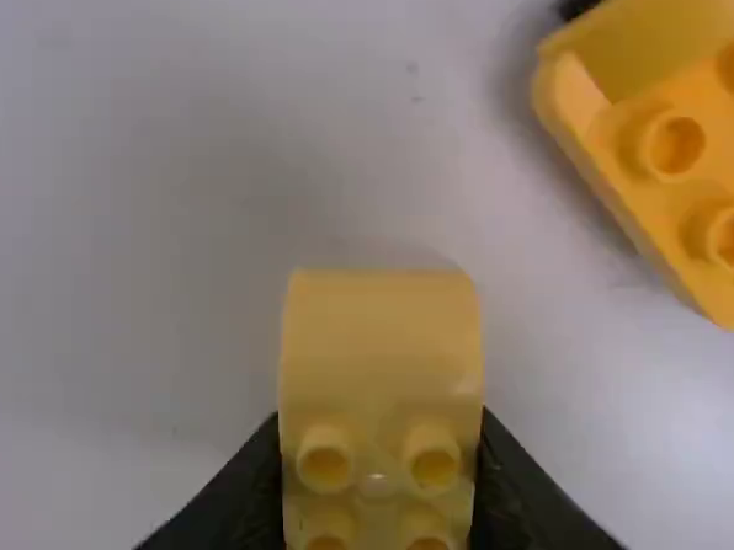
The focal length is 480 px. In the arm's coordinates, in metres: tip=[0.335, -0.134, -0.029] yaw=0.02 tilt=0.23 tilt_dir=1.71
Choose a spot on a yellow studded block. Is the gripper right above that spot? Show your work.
Yellow studded block: pixel (379, 341)
Where the gripper would land: (379, 433)
Gap right in the image ≈ 0.001 m
Gap up in the image ≈ 0.027 m
Image right, in the arm's axes = (cos(yaw), sin(yaw)) = (cos(0.02), sin(0.02)) = (1.000, 0.020)
Image up, in the arm's axes = (-sin(yaw), cos(yaw)) = (-0.020, 1.000)
Move = gap right × image right + gap up × image up = 0.001 × (1.000, 0.020) + 0.027 × (-0.020, 1.000) = (0.000, 0.027) m
Target = tip + move = (0.335, -0.134) + (0.000, 0.027) = (0.335, -0.107) m
Distance to move = √(0.000² + 0.027²) = 0.027 m
Lined up (within 0.02 m)? 0.027 ≥ 0.02, so no
